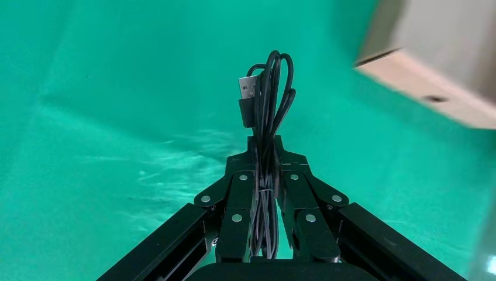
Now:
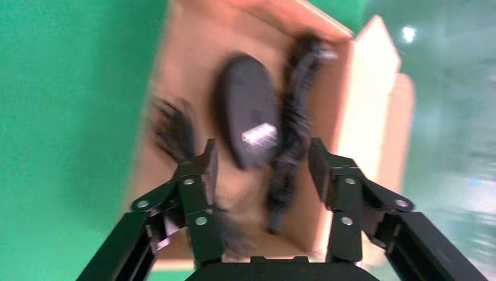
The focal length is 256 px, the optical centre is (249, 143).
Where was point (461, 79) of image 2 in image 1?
out of view
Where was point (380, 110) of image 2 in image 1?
out of view
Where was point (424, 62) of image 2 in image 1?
out of view
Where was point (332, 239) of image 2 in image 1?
on the gripper
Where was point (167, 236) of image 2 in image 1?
on the gripper
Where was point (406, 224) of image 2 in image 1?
on the gripper
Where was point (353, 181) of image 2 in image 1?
on the gripper
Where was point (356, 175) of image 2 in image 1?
on the gripper
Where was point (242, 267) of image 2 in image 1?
on the gripper
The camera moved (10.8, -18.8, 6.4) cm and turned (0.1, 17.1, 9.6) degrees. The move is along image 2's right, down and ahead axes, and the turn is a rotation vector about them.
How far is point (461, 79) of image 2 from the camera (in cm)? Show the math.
In image 1: out of view, so can't triangulate
Depth ≈ 55.8 cm
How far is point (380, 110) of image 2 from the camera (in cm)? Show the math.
In image 1: out of view, so can't triangulate
Depth ≈ 38.5 cm
